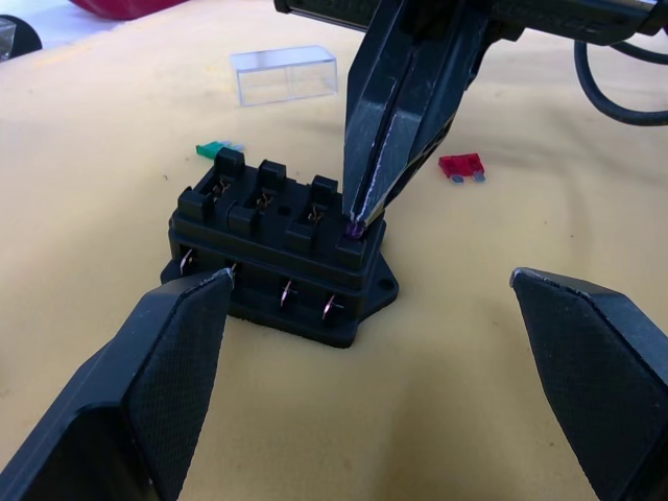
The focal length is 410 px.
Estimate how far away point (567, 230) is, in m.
0.167
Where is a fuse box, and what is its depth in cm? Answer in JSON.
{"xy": [280, 244], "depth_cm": 12.6}
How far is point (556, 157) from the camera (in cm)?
21.0
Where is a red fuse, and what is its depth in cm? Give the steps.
Pixel: (462, 165)
Edges: (442, 171), (483, 167)
Size in the image = √((483 − 442)² + (171 − 167)²) = 41 px
Physical size ≈ 2.1 cm
Depth = focal length × physical size / size in the image = 410 × 2.1 / 41 = 21.0 cm
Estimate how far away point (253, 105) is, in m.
0.266
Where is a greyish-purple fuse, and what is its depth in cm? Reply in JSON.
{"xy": [357, 224], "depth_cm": 11.8}
